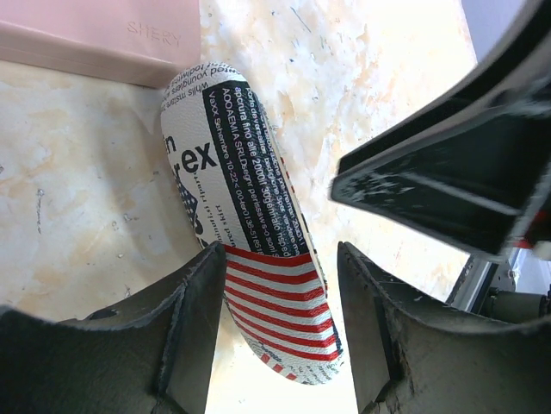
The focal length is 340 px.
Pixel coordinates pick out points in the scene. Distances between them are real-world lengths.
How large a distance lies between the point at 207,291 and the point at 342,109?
22.2 cm

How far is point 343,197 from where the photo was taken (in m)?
0.16

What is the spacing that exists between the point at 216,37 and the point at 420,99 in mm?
266

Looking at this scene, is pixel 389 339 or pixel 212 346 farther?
pixel 212 346

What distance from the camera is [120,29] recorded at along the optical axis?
14.6cm

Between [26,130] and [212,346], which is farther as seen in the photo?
[26,130]

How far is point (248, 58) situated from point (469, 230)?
17.3cm

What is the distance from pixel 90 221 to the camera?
0.523 ft

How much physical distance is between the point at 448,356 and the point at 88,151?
0.555 feet

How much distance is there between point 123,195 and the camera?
0.17m

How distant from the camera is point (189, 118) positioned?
5.75 inches

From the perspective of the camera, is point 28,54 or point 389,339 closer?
point 389,339

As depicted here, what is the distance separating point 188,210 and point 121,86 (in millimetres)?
75

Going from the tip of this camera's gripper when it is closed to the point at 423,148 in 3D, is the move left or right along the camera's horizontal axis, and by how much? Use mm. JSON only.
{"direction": "right", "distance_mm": 59}

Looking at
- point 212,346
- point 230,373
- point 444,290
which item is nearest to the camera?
point 212,346

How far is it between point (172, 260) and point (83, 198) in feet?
0.18

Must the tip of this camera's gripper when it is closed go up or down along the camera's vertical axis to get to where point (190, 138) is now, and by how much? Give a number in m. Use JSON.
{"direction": "up", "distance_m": 0.050}

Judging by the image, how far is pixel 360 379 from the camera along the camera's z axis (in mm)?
106

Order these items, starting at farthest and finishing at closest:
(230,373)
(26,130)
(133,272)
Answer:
(230,373)
(133,272)
(26,130)

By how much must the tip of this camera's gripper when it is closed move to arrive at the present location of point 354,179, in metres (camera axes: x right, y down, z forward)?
(0.034, -0.032, 0.008)

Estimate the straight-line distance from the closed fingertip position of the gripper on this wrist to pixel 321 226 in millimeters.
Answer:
118

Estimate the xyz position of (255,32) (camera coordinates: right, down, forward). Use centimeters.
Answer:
(-1.7, -12.2, 23.4)

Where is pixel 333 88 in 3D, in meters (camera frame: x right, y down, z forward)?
(0.046, -0.101, 0.284)

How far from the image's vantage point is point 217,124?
141mm

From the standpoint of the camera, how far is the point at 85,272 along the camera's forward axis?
15.7 centimetres

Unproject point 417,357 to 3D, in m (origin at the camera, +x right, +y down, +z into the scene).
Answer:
(0.025, 0.028, 0.062)

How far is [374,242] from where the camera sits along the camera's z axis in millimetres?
306
